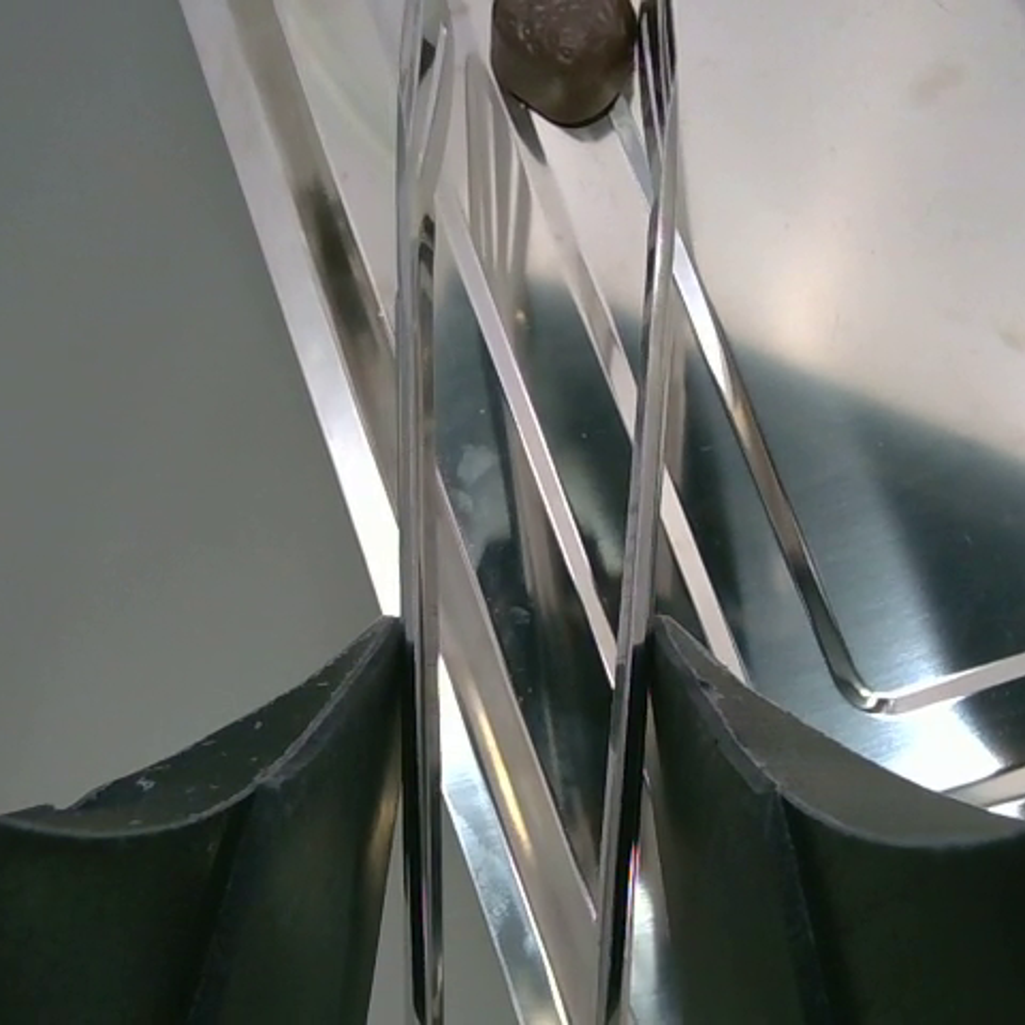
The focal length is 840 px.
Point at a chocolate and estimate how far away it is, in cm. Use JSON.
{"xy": [558, 52], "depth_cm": 17.5}
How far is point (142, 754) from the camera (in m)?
0.20
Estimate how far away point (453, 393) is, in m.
0.19
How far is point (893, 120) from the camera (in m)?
0.18
